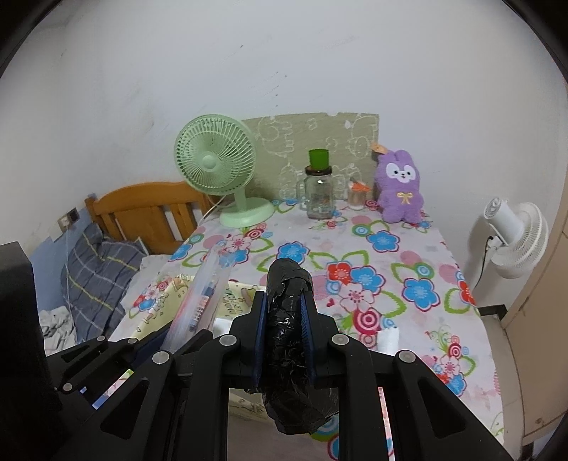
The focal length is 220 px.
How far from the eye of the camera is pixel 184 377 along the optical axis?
0.06 meters

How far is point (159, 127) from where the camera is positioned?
653 millimetres

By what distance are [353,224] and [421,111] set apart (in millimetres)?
423

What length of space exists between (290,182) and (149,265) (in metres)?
0.58

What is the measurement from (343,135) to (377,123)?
0.366ft

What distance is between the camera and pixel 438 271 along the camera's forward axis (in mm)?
373

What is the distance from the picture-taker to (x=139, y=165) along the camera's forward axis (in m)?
0.76

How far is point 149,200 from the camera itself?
81.6 centimetres

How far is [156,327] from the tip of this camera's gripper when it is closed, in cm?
23.5

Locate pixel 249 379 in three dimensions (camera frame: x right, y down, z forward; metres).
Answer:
(-0.012, 0.048, 0.066)

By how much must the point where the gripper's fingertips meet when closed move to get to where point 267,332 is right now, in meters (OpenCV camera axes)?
(-0.009, 0.008, -0.027)

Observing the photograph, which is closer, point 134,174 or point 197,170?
point 197,170

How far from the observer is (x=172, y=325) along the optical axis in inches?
5.48

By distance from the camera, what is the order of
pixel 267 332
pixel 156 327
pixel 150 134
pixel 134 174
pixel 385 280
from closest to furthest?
pixel 267 332 → pixel 156 327 → pixel 385 280 → pixel 150 134 → pixel 134 174

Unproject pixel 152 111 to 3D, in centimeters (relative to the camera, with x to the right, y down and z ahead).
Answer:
(-49.4, -50.4, 61.3)

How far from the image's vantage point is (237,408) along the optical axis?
15.8 centimetres

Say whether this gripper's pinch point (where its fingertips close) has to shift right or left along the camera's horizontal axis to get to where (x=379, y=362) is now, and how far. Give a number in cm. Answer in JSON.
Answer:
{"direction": "right", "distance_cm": 3.7}

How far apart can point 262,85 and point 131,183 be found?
0.74m

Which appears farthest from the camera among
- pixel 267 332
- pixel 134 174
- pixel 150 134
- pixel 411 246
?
pixel 134 174

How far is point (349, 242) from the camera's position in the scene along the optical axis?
0.50m

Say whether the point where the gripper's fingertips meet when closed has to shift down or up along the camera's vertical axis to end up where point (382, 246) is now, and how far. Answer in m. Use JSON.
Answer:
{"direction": "up", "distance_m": 0.029}

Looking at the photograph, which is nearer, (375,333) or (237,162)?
(375,333)

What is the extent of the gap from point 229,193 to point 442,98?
2.338 feet

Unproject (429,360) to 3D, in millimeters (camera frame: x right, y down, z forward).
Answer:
(217, 173, 235)

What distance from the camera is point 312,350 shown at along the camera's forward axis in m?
0.07

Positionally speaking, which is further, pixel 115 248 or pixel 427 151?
pixel 115 248

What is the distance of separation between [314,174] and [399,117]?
0.33m
